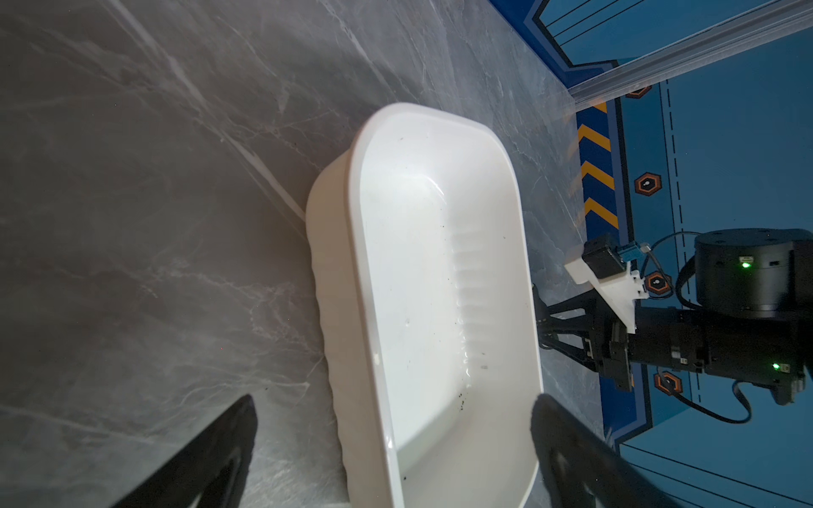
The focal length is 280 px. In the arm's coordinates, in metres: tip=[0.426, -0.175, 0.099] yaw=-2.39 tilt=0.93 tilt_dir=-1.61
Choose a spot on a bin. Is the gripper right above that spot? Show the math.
Bin: pixel (356, 247)
Spot straight below the gripper: (288, 365)
Offset right in the picture ≈ 0.000 m
Offset up in the picture ≈ 0.054 m
Picture right, in the arm's axes = (cos(yaw), sin(yaw)) = (cos(-2.39), sin(-2.39)) = (-0.731, -0.683)
Picture up, in the arm's axes = (-sin(yaw), cos(yaw)) = (0.683, -0.731)
Move = offset right * picture right + offset up * picture up = 0.000 * (-0.731, -0.683) + 0.054 * (0.683, -0.731) = (0.037, -0.039) m
New position = tip + move = (0.426, -0.175) + (0.037, -0.039) = (0.463, -0.214) m
Length of the move = sqrt(0.037^2 + (-0.039)^2) = 0.054 m
Lined up (within 0.02 m)? 0.054 >= 0.02, so no
